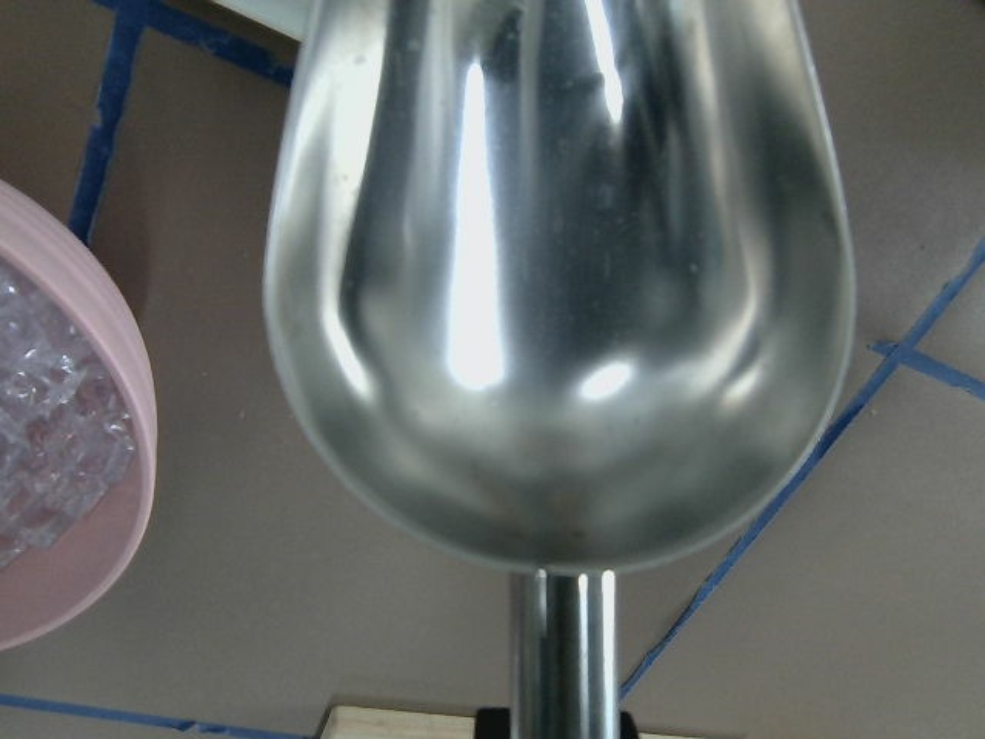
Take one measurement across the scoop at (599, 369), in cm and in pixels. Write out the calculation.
True size ~ 12.3 cm
Edge pixels: (279, 369), (842, 369)
Size in pixels = 842 - 279 = 563 px
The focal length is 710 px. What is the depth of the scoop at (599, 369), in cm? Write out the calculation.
Distance = focal length * true size / size in pixels = 710 * 12.3 / 563 = 15.5 cm
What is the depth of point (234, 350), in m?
0.325
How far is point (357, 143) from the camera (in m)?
0.149
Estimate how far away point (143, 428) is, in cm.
23.1
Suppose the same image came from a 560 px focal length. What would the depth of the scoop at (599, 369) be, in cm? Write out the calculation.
Distance = focal length * true size / size in pixels = 560 * 12.3 / 563 = 12.2 cm
